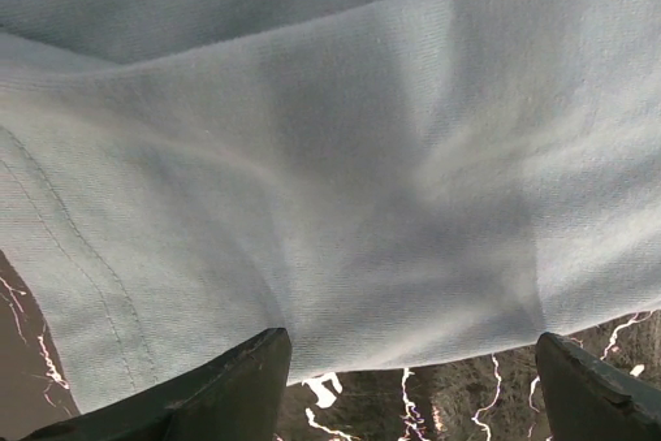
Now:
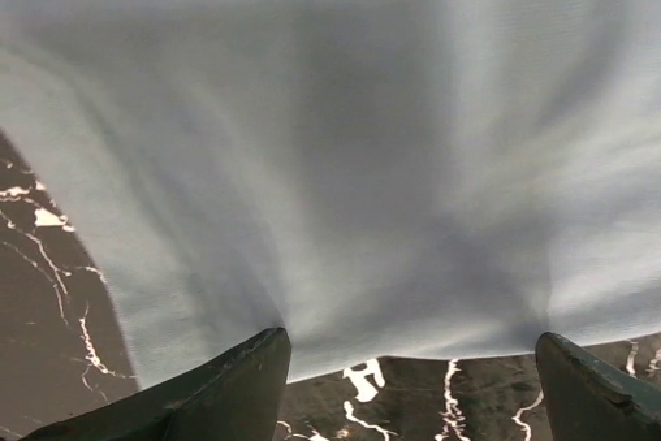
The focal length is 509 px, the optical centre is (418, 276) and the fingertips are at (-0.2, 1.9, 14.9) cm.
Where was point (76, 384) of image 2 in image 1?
[39, 400]
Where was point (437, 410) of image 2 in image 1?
[397, 413]
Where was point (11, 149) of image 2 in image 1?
out of view
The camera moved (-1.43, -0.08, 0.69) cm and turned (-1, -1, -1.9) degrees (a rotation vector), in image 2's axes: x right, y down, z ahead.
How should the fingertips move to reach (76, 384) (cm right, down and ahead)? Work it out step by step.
Match in image 1: (39, 400)
Lens distortion: small
Corrected for the turn = (39, 400) rotated by (1, 1, 1.9) degrees = (50, 377)
Shift in x = 50 - 76 = -26 px
Pixels from centre = 50 - 418 = -368 px
Depth = (focal length × move right - pixels from centre × move ahead) / shift = (509 × (-1.43) - (-368) × 0.69) / (-26) = (-727.87 - (-253.92)) / (-26) = -473.95 / (-26) = 18.2 cm
Right of the camera ≈ -12.4 cm
Down from the camera ≈ 3.9 cm
From the fingertips = (right, down, depth) - fingertips = (-12.4, 3.9, 18.2) - (-0.2, 1.9, 14.9) = (-12.2, 2.0, 3.3) cm
Between the fingers? no
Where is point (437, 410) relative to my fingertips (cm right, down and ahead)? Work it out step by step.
Match in image 1: (397, 413)
Lens distortion: small
Corrected for the turn = (397, 413) rotated by (1, 1, 1.9) degrees = (402, 403)
Shift in x = 402 - 437 = -35 px
Pixels from centre = 402 - 418 = -16 px
Depth = (focal length × move right - pixels from centre × move ahead) / shift = (509 × (-1.43) - (-16) × 0.69) / (-35) = (-727.87 - (-11.04)) / (-35) = -716.83 / (-35) = 20.5 cm
Right of the camera = (x - centre x) × depth / focal length = (437 - 418) × 20.5 / 509 = 0.8 cm
Down from the camera = (y - centre y) × depth / focal length = (410 - 276) × 20.5 / 509 = 5.4 cm
From the fingertips = (right, down, depth) - fingertips = (0.8, 5.4, 20.5) - (-0.2, 1.9, 14.9) = (1.0, 3.5, 5.6) cm
Between the fingers? no
